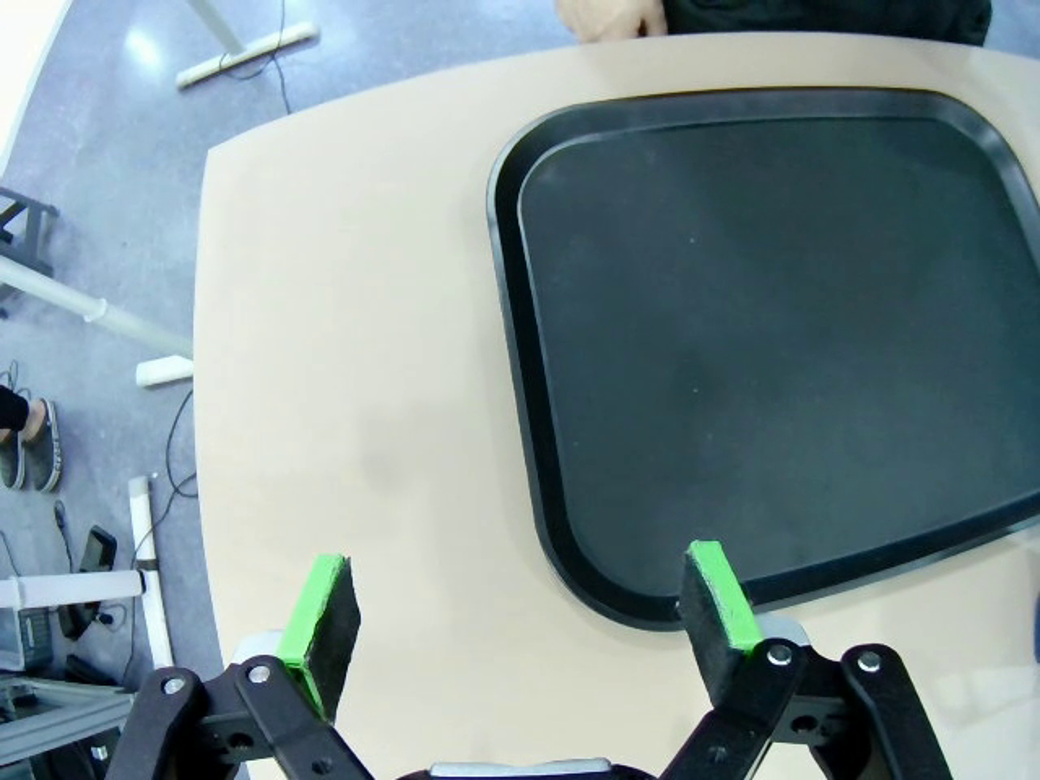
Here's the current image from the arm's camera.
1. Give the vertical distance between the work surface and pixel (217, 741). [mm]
185
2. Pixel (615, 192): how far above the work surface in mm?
0
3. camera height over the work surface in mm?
275
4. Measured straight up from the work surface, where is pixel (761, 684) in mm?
181
